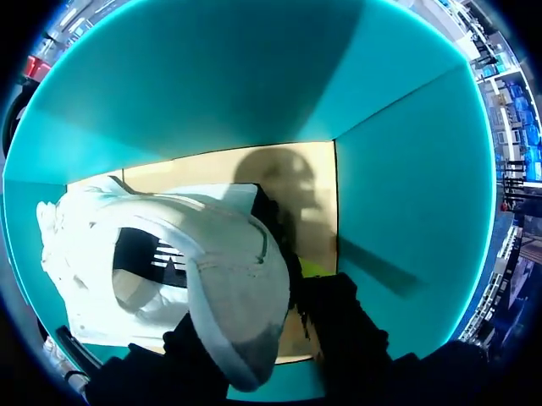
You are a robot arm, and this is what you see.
The estimated depth of pixel x=262, y=134 from the camera is 118 millimeters.
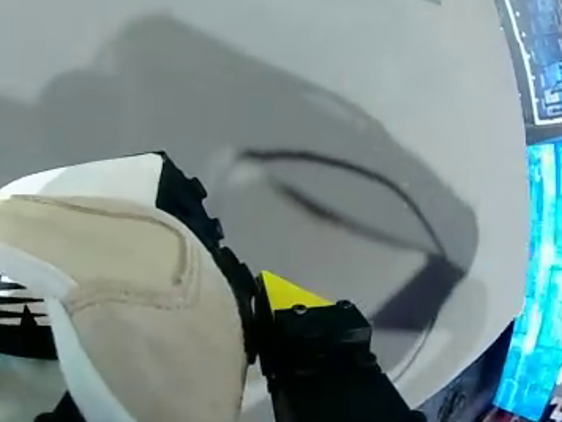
The estimated depth of pixel x=447, y=46 from the camera is 399 millimeters.
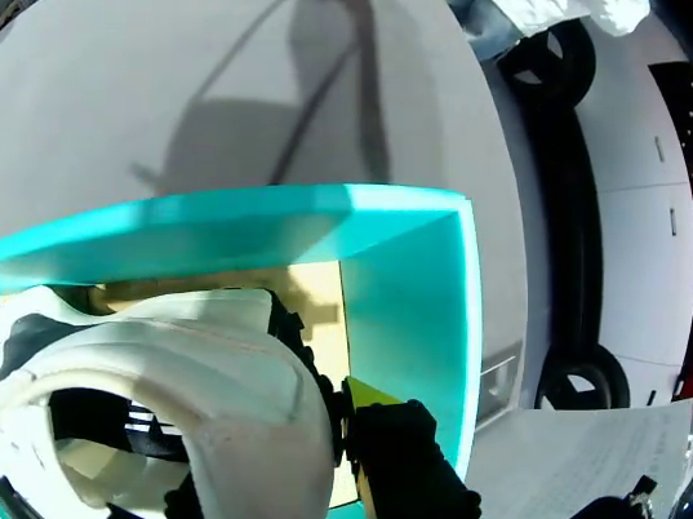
The estimated depth of pixel x=505, y=311 from the camera is 310 millimeters.
